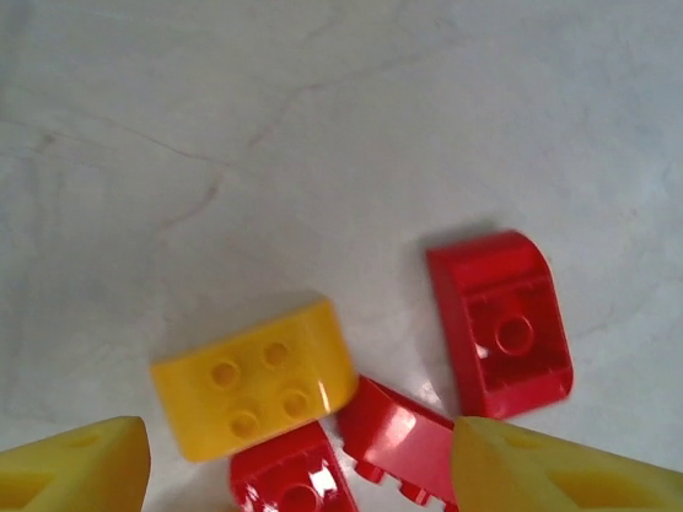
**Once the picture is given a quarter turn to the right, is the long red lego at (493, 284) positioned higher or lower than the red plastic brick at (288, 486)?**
lower

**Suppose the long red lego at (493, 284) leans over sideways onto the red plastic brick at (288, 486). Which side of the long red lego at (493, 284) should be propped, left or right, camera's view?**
left

